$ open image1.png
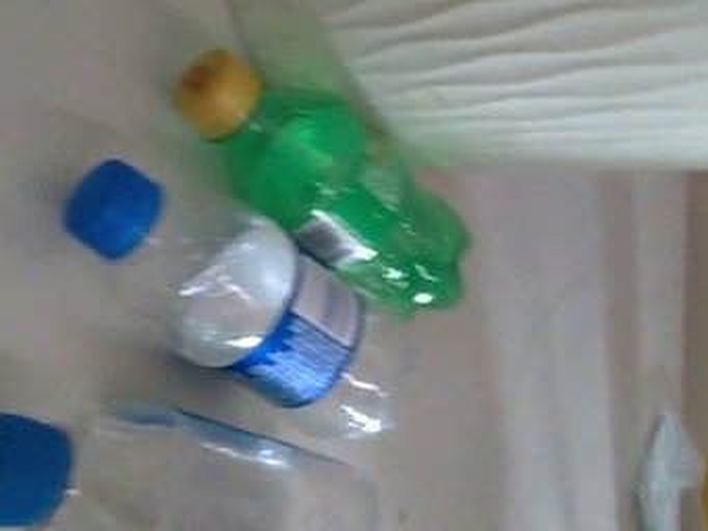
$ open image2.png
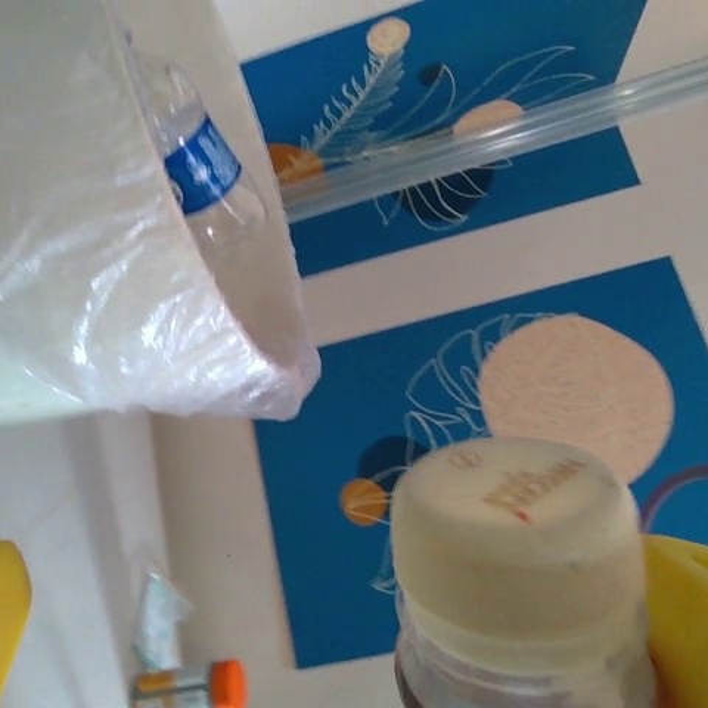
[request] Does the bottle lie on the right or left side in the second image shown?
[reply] left
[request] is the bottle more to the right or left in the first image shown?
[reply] left
